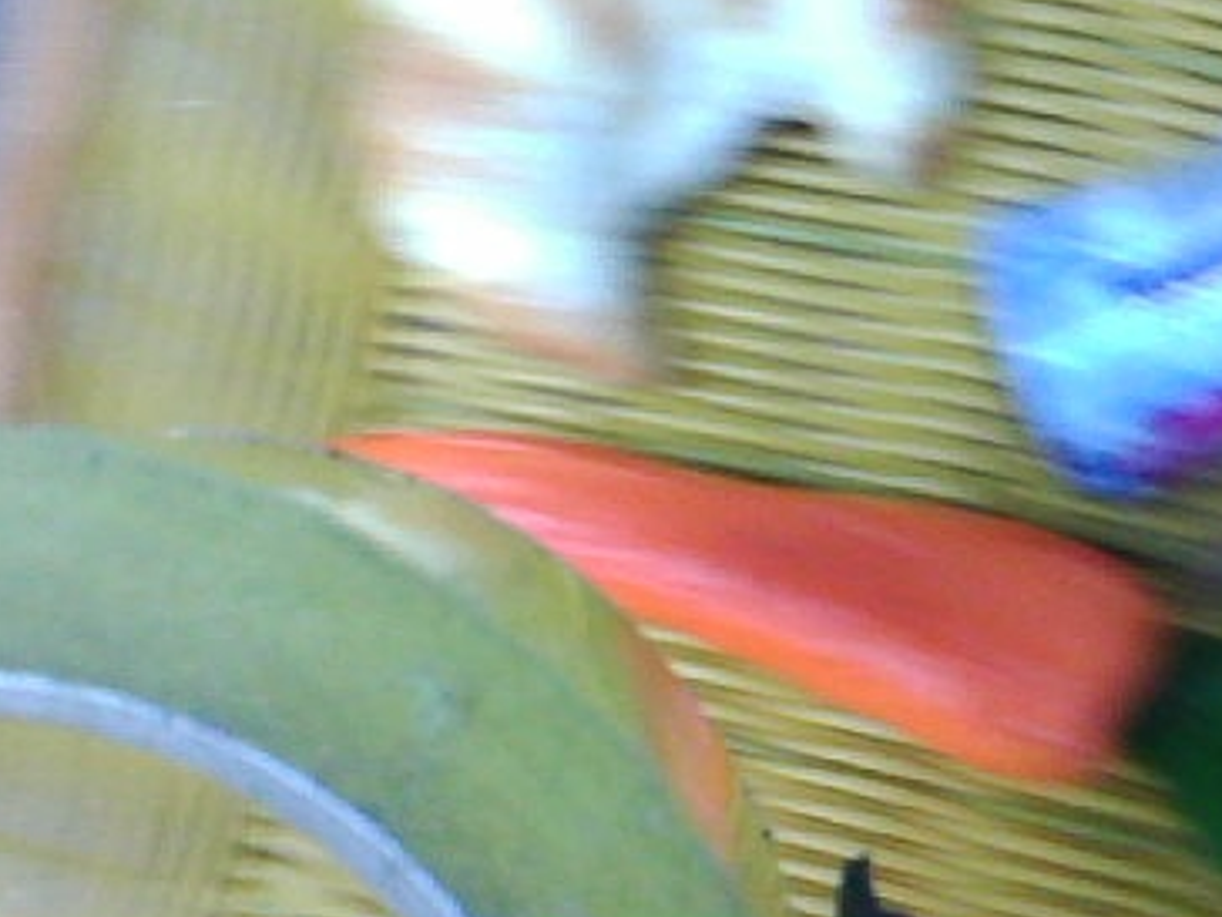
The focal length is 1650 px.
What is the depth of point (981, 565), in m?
0.253
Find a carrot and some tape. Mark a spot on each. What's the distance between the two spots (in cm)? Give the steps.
Carrot: at (975, 629), depth ≈ 25.2 cm
Tape: at (330, 639), depth ≈ 9.9 cm
Offset in the image plane ≈ 6.8 cm
Depth offset = 25.2 − 9.9 = 15.3 cm
Straight-line distance = √(offset in the image plane² + depth offset²) = √(6.8² + 15.3²) = 16.7 cm
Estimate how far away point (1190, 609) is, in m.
0.274
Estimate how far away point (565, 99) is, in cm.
25.6
